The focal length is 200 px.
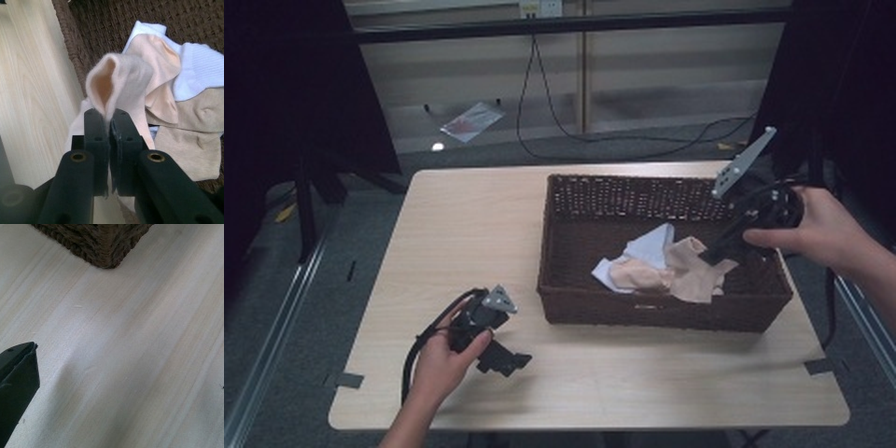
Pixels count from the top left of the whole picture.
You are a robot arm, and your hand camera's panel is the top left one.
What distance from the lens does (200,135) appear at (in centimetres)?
27.4

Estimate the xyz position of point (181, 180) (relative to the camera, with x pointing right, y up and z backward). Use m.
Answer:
(0.020, -0.020, -0.061)

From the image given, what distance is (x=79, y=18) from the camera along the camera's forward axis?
329 millimetres

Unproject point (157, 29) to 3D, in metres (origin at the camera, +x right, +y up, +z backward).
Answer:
(0.066, 0.124, -0.313)

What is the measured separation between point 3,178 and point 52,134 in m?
0.15

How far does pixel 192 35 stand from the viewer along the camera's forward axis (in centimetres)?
32.3

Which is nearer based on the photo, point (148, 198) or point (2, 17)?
point (148, 198)

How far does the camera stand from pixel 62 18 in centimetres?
21.1

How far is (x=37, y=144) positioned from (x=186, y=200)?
0.28 m

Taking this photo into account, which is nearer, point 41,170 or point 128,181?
point 128,181

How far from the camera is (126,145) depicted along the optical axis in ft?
0.26

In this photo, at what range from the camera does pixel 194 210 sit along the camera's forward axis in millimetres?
51

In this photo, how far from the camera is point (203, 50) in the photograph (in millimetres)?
293

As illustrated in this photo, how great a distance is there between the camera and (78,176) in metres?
0.06

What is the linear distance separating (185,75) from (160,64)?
4.9 centimetres

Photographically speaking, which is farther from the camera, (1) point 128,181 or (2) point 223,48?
(2) point 223,48

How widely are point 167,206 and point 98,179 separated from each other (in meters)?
0.03
